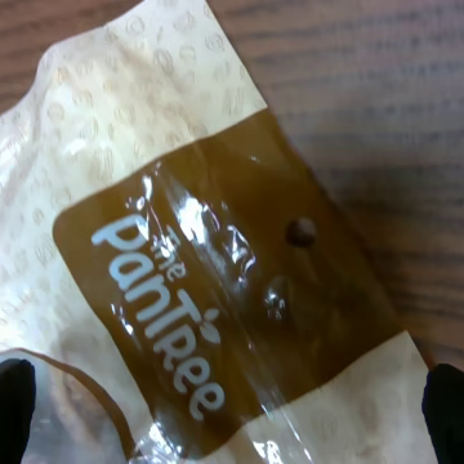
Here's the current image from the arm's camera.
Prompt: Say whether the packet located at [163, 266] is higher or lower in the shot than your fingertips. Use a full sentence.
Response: In the shot, the packet located at [163, 266] appears higher than the fingertips.

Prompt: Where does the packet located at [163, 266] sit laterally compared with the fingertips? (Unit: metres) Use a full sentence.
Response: The lateral move that lines the hand up with the packet located at [163, 266] is 0.018 metres to the left.

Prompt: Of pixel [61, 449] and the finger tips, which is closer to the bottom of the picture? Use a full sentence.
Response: Pixel [61, 449] is closer to the bottom edge than the finger tips.

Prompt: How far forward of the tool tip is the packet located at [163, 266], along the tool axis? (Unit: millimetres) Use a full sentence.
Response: To be level with the packet located at [163, 266], the gripper must still advance 24 millimetres.

